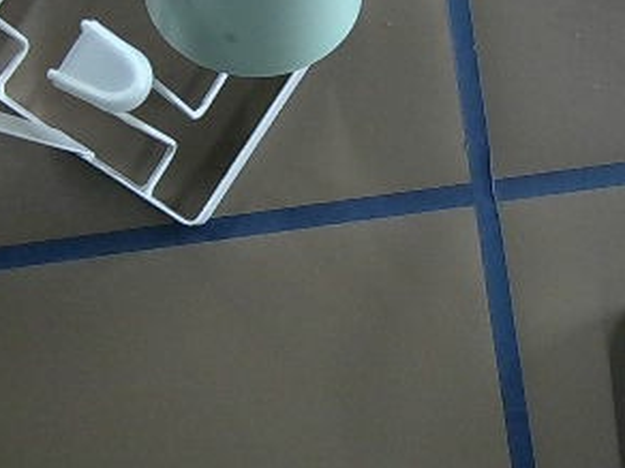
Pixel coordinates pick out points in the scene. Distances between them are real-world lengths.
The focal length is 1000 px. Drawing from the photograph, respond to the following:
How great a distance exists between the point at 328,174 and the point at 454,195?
0.055 meters

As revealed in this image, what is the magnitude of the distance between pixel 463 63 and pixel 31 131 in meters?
0.176

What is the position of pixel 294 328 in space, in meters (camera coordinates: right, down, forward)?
(-0.007, 0.039, 0.426)

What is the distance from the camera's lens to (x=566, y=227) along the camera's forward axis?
414 millimetres

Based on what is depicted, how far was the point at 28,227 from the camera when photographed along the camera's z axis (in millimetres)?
439

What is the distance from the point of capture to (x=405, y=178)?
42.2 cm

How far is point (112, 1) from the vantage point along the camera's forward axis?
0.436 metres

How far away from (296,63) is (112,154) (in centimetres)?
13.2

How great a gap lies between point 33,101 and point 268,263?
0.123 m

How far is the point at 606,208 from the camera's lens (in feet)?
1.354

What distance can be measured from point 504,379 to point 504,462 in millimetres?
34

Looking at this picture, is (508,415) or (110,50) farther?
(508,415)

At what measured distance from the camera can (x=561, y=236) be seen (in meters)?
0.415

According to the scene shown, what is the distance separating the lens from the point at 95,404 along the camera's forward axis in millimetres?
435

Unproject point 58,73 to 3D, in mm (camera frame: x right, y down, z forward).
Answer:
(-69, -44, 279)

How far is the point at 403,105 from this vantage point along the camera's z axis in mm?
423

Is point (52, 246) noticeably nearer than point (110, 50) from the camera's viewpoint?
No

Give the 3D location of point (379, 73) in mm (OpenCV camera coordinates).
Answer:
(29, -69, 424)

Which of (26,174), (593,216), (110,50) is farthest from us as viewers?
(26,174)

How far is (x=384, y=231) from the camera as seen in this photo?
423 mm

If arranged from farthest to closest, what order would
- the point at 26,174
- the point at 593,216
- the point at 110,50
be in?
1. the point at 26,174
2. the point at 593,216
3. the point at 110,50

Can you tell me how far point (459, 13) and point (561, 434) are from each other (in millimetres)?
184
